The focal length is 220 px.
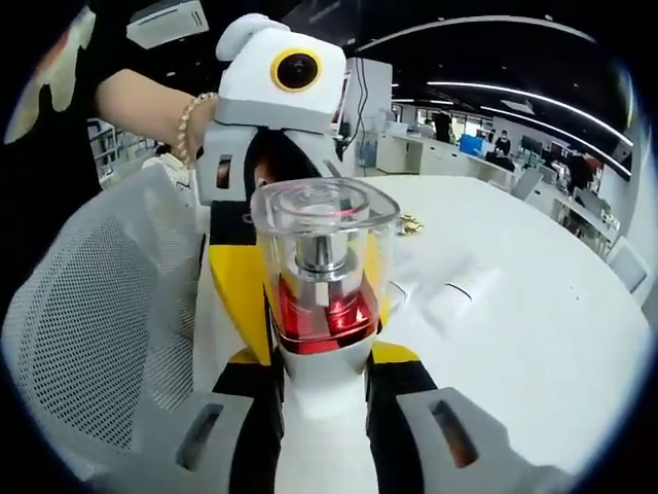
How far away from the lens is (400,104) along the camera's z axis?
464.7 centimetres

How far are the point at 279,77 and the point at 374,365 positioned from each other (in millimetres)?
148

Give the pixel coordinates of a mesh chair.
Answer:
(93, 318)

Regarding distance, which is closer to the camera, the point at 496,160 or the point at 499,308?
the point at 499,308

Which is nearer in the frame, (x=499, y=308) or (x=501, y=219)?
(x=499, y=308)

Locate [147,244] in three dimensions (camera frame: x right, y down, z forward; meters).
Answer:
(-0.250, -0.005, 0.230)

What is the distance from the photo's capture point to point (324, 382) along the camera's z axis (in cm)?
8.0

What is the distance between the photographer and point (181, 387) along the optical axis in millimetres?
140

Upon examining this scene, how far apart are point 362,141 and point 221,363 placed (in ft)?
14.33

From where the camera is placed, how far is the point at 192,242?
32.3 centimetres

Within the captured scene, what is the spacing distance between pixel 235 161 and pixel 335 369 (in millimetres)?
117

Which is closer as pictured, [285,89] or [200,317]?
[285,89]

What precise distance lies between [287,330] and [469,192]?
2.714 ft

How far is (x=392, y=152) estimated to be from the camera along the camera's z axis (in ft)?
11.24

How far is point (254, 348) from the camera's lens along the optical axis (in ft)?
0.27

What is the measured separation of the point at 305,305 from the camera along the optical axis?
0.06 metres

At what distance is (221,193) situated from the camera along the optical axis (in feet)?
0.34

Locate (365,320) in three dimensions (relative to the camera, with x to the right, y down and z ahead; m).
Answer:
(0.014, 0.025, 0.072)
